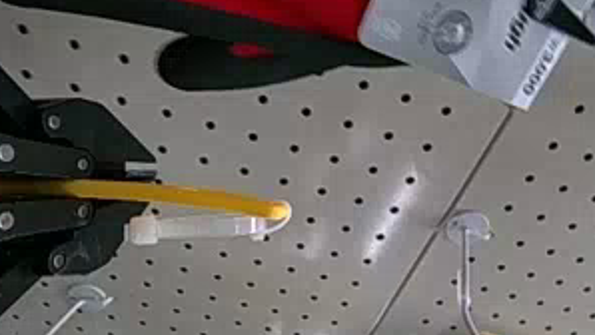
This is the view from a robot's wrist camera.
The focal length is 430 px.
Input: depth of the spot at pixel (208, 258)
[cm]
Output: ~36.7 cm
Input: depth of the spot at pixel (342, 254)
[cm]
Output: ~35.6 cm
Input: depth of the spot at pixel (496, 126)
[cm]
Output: ~28.4 cm
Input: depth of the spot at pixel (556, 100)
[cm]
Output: ~27.0 cm
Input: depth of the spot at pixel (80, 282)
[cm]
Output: ~39.3 cm
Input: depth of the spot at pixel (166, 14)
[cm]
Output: ~14.1 cm
